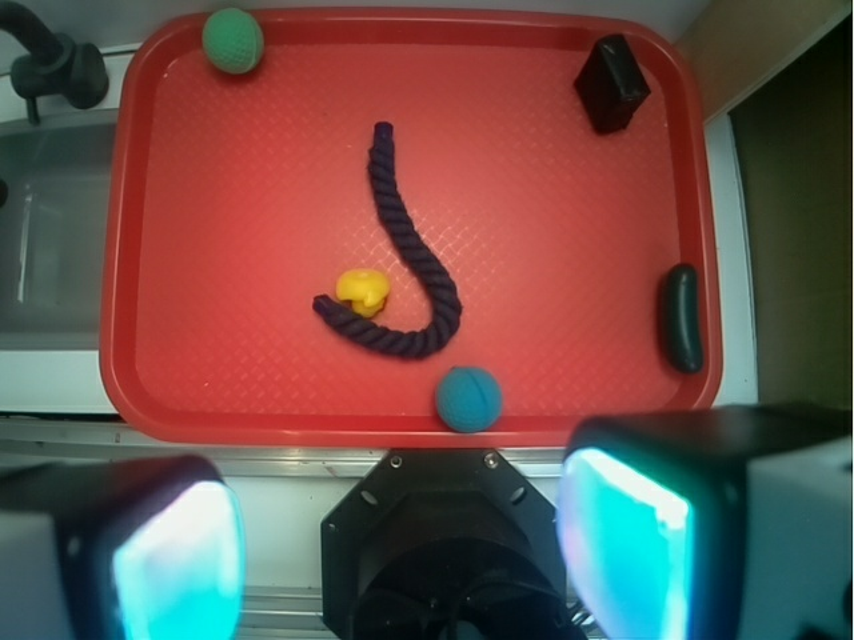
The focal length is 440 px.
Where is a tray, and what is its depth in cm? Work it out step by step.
Location: (558, 223)
Edge pixels: (108, 228), (711, 228)
Size in the image = 711 - 108 = 603 px
Actual size ≈ 41.6 cm
Distance = focal length × actual size / size in the image = 440 × 41.6 / 603 = 30.4 cm
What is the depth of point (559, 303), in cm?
30.4
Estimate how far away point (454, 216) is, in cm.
30.8
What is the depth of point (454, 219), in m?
0.308
